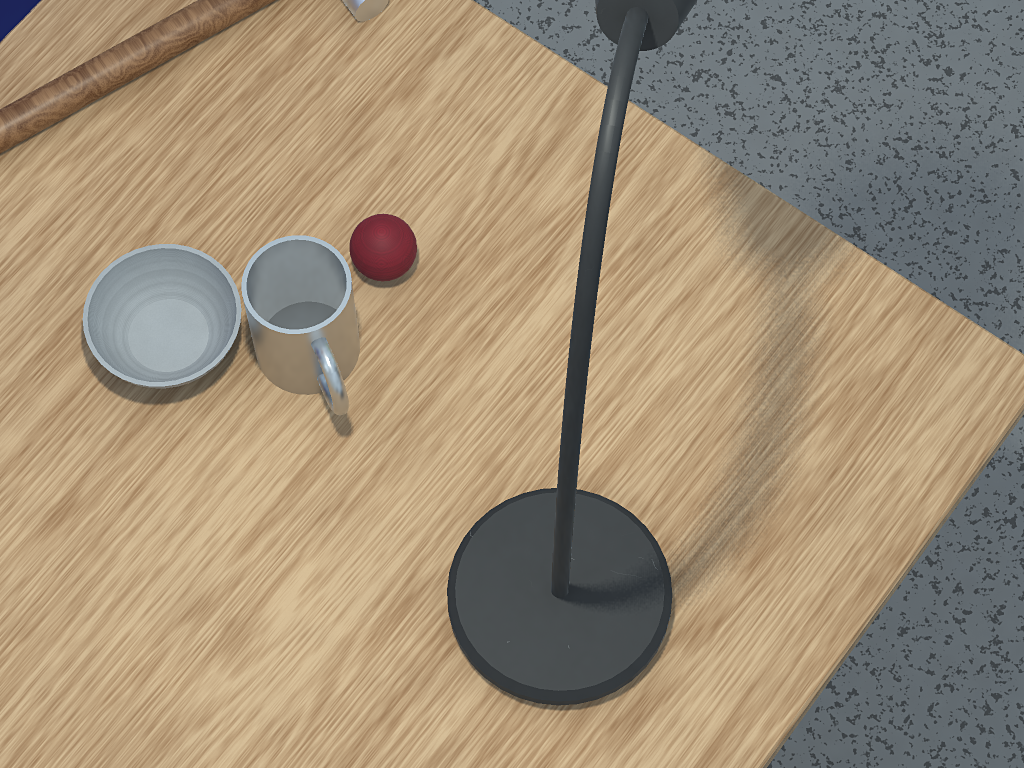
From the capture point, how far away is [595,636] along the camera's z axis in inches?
56.57

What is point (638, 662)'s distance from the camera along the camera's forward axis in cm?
143.2

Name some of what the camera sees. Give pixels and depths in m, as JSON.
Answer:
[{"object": "mug", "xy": [302, 300], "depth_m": 1.540}, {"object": "bowl", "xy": [162, 315], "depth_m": 1.538}]

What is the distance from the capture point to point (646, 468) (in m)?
1.500

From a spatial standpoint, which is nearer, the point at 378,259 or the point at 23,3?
the point at 378,259

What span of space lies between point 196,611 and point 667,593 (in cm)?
28.3

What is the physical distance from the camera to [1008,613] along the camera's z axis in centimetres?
212.6

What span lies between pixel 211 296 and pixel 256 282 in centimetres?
6.4

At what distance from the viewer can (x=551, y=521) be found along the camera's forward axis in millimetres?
1467

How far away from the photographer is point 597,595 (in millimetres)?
1447

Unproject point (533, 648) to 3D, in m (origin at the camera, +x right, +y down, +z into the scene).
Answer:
(0.013, 0.156, 1.434)

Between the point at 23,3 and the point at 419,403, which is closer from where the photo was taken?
the point at 419,403

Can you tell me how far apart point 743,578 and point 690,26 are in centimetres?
101.5

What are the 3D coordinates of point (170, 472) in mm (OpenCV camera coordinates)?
(-210, 55, 1499)

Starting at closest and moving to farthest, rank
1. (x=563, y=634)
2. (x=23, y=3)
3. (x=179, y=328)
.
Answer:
(x=563, y=634) < (x=179, y=328) < (x=23, y=3)

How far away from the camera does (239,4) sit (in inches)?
63.46

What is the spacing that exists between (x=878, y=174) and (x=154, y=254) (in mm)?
972

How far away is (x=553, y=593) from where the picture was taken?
144.4 centimetres
